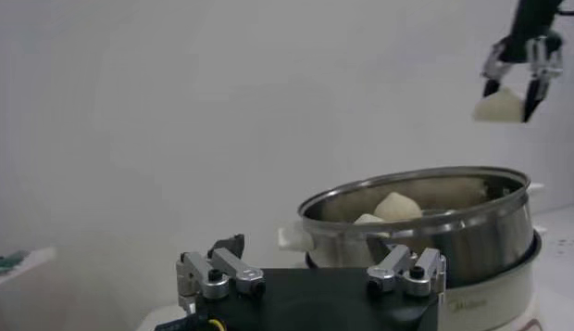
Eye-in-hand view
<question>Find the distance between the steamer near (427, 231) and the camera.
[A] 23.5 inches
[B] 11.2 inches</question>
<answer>[B]</answer>
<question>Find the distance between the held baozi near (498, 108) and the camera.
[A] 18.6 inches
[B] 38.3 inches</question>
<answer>[A]</answer>
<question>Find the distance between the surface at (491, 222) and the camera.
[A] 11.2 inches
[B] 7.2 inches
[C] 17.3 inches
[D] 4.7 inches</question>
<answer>[A]</answer>
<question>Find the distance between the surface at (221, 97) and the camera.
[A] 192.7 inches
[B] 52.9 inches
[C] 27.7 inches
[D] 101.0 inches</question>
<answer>[C]</answer>
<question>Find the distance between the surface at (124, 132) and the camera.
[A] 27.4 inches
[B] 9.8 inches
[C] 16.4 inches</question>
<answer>[A]</answer>
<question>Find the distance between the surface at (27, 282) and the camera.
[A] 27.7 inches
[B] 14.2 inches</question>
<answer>[A]</answer>
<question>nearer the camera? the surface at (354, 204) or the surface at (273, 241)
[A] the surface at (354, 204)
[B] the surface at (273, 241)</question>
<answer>[A]</answer>
